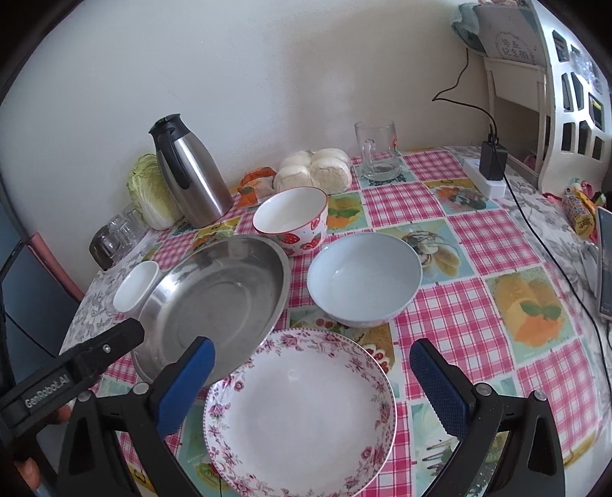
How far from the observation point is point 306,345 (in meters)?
0.232

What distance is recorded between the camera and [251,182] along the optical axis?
1.595 ft

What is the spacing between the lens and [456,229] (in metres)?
0.297

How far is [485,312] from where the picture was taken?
20.6 cm

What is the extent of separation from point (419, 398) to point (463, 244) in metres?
0.216

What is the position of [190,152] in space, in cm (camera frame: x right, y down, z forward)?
(-25.2, -24.7, 40.4)

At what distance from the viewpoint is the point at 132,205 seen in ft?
1.991

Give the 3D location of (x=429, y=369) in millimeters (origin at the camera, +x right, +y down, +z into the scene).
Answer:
(51, 42, 84)

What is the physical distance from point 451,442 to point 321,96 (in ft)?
2.220

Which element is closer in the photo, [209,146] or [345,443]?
[345,443]

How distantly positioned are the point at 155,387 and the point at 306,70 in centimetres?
63.1

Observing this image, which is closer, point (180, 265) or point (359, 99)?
point (180, 265)

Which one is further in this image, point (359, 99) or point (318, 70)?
point (359, 99)

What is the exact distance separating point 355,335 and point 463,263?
168 millimetres

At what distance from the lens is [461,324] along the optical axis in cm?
20.9

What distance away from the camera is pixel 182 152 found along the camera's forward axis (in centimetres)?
39.0

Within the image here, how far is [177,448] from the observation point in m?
0.180

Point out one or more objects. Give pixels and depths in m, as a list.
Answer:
- floral plate (302, 413): 0.191 m
